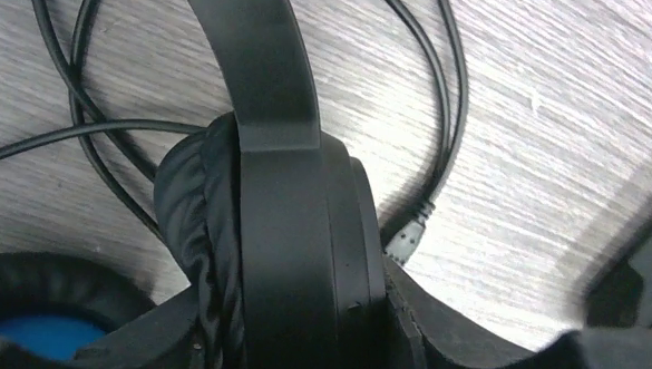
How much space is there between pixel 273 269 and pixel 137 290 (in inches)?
4.56

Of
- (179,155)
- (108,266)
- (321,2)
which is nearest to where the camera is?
(179,155)

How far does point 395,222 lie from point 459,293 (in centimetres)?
6.0

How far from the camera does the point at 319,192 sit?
0.333ft

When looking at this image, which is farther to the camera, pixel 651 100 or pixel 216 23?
pixel 651 100

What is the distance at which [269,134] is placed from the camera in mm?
103

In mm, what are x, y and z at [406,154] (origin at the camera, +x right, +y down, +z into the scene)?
(33, -12, 198)

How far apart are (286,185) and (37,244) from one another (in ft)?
0.444

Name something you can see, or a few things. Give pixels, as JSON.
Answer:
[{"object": "black cable", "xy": [446, 99]}]

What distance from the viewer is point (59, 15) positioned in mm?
151

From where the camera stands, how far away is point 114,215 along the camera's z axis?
0.607ft

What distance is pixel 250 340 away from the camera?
0.094 m

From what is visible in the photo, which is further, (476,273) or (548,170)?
(476,273)

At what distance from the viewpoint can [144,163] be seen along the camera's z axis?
17.5cm

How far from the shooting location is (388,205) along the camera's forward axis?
208 millimetres

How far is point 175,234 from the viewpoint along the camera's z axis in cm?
11.8

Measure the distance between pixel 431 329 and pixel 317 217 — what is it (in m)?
0.031

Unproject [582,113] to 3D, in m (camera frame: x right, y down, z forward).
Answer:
(0.108, -0.030, 0.206)
